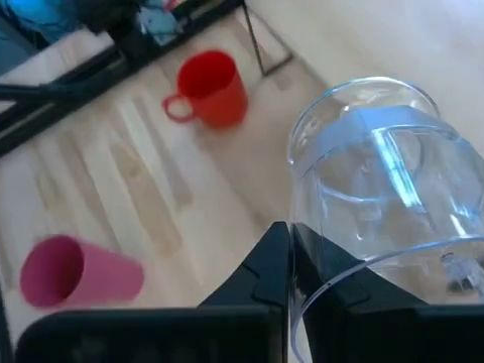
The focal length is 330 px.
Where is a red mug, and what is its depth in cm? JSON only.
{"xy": [224, 107], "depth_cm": 44.7}
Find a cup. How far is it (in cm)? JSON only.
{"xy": [63, 262], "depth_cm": 38.6}
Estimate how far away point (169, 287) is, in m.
0.440
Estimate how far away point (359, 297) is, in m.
0.062
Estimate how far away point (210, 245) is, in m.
0.451
